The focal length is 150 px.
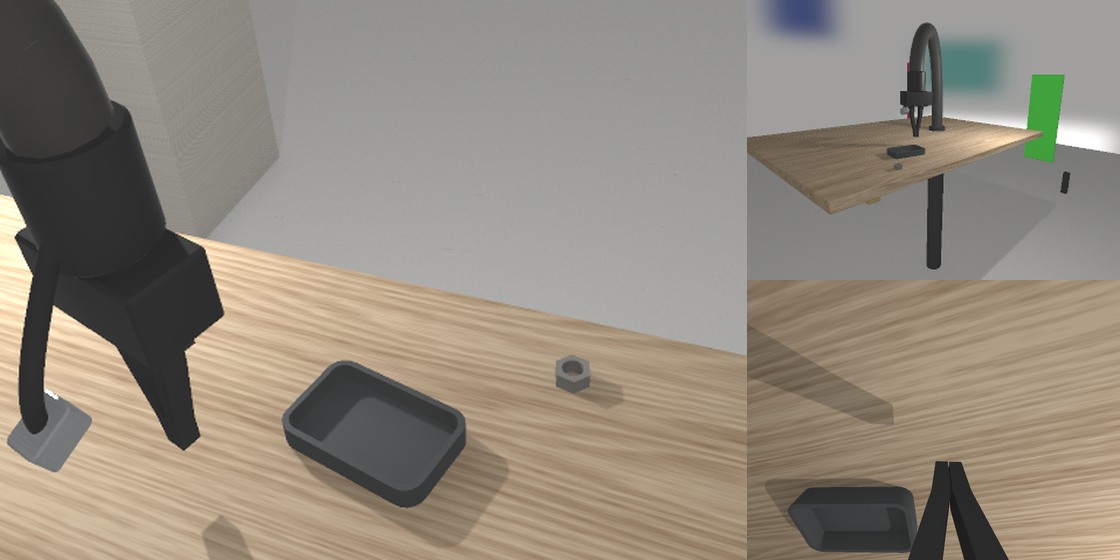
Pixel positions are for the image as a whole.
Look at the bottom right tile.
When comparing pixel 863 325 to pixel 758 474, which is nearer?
pixel 863 325

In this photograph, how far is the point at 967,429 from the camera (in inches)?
5.34

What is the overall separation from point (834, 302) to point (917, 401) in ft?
0.277

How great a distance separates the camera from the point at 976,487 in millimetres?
163

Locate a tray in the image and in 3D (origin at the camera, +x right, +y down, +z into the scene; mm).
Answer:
(856, 521), at (-93, 122, 187)

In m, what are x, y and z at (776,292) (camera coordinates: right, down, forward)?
(-0.101, -0.082, 0.099)

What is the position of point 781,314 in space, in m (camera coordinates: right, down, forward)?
(-0.103, -0.071, 0.104)

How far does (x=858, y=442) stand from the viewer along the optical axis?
0.144 meters

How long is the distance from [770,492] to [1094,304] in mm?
335

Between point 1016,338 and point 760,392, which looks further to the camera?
point 760,392

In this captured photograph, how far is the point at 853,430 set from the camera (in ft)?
0.457

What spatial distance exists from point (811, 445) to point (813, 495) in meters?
0.056

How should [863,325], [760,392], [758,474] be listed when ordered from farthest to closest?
1. [758,474]
2. [760,392]
3. [863,325]

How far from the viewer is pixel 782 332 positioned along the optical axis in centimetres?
10.9

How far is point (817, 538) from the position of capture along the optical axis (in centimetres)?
18.7

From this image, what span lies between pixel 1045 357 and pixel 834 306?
14.8 cm

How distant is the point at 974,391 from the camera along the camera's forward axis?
12.2 cm

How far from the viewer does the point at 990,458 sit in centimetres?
14.7
